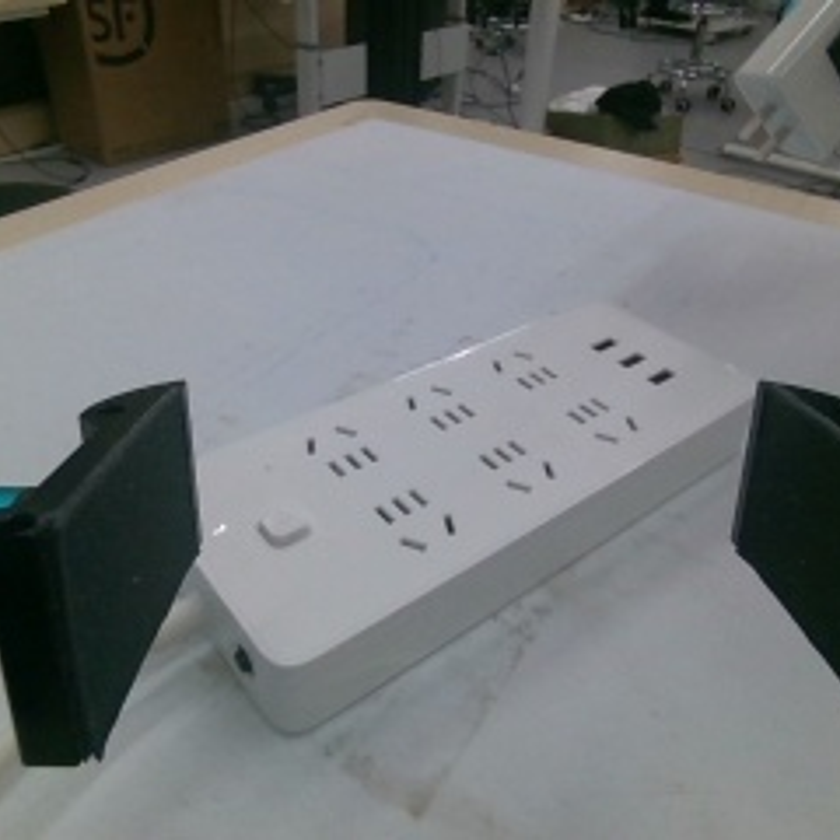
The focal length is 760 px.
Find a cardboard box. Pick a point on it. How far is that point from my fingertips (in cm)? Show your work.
Where the fingertips would meet: pixel (464, 470), depth ~ 11.4 cm
Cardboard box: pixel (134, 50), depth ~ 233.2 cm
Ahead = object depth - fingertip depth = 233.2 - 11.4 = 221.8 cm
Right of the fingertips ~ -82.8 cm
Down from the fingertips ~ -114.7 cm
Straight-line distance = sqrt(ahead**2 + right**2 + down**2) = sqrt(221.8**2 + (-82.8)**2 + (-114.7)**2) = 263.1 cm
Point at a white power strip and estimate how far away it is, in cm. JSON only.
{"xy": [400, 509], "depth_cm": 22.8}
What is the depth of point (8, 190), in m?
1.090
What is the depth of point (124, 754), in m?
0.195
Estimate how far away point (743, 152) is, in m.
2.728
